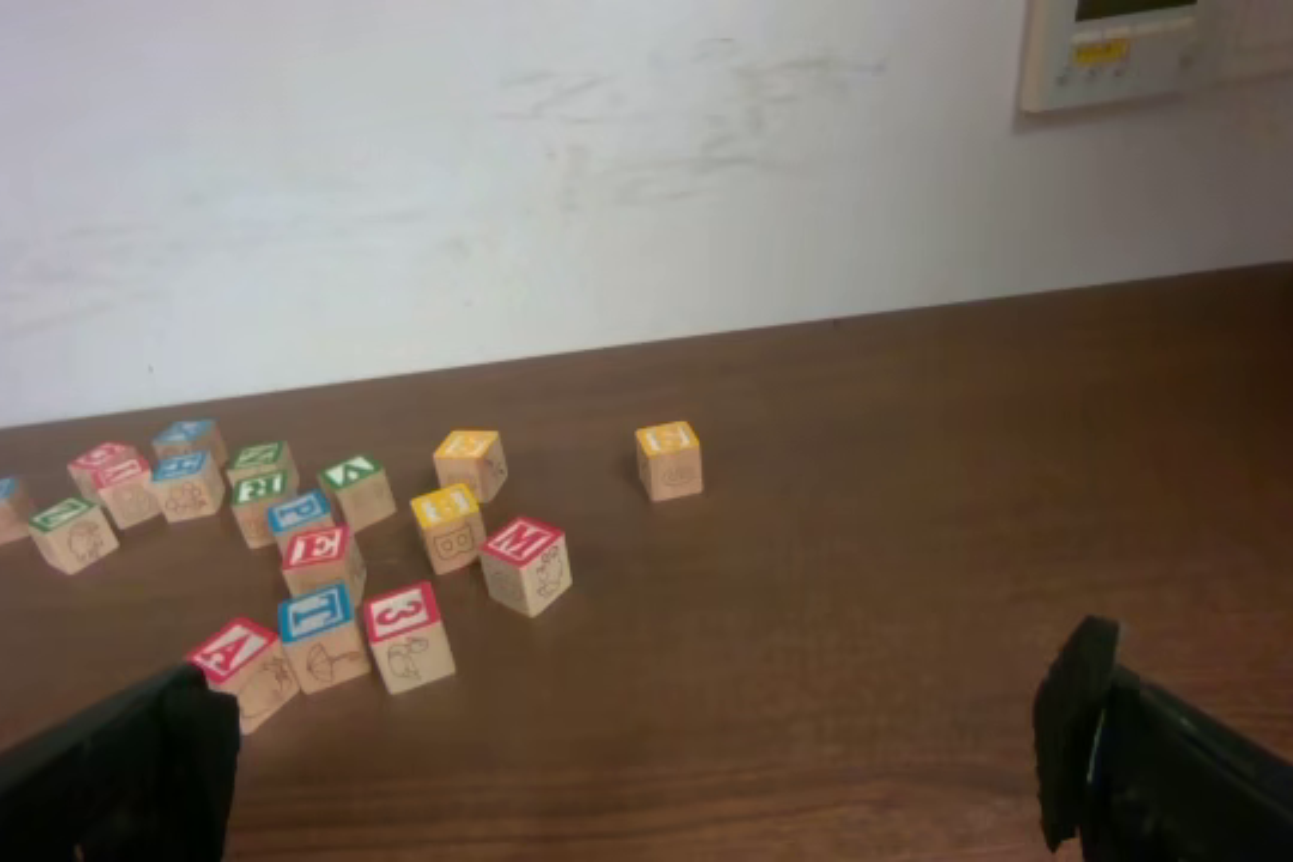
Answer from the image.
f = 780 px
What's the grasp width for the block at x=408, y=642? approximately 0.030 m
